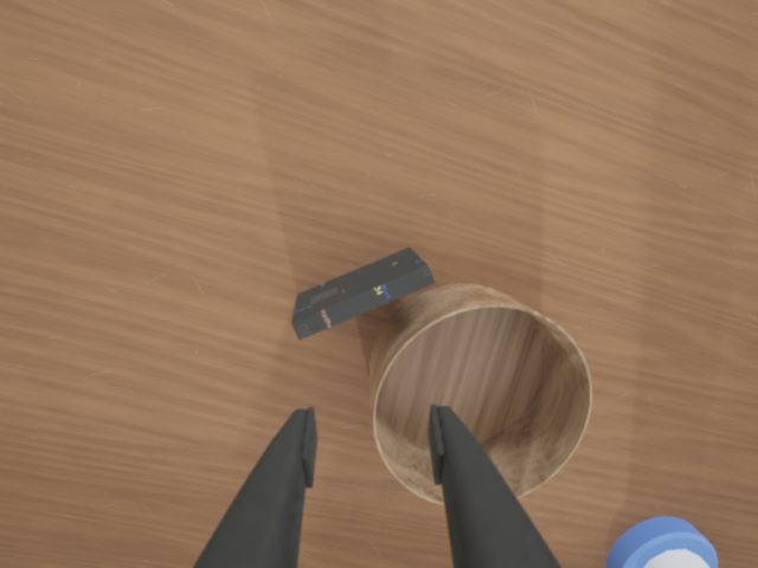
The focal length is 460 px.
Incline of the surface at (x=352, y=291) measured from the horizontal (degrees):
89°
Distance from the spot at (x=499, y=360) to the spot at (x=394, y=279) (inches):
5 inches
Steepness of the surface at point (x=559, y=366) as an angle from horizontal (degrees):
86°
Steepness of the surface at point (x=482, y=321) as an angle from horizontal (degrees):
0°
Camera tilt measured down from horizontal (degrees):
74°
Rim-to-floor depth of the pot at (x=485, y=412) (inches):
2 inches
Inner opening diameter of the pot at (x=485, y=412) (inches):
5 inches
